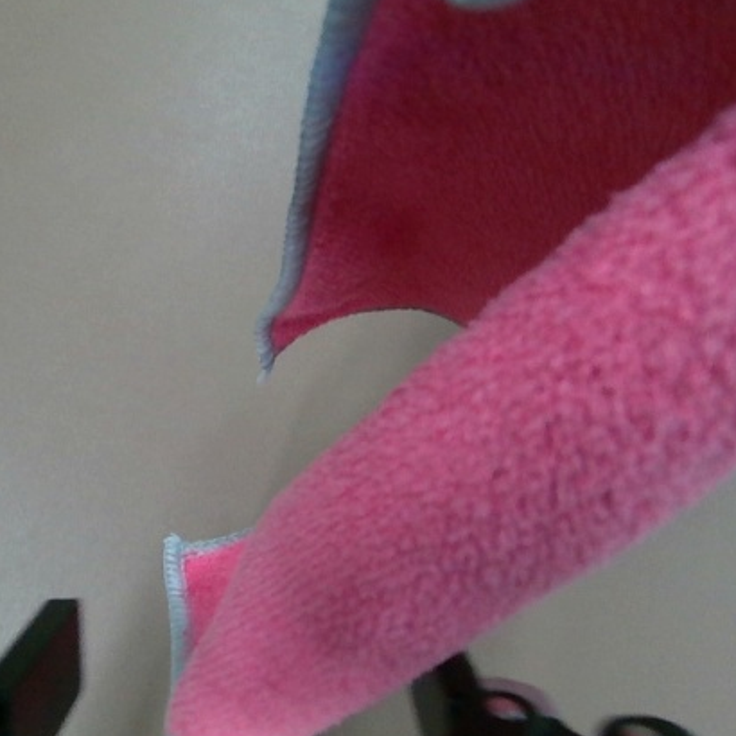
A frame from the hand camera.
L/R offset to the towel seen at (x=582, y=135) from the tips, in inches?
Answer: right by 2.5
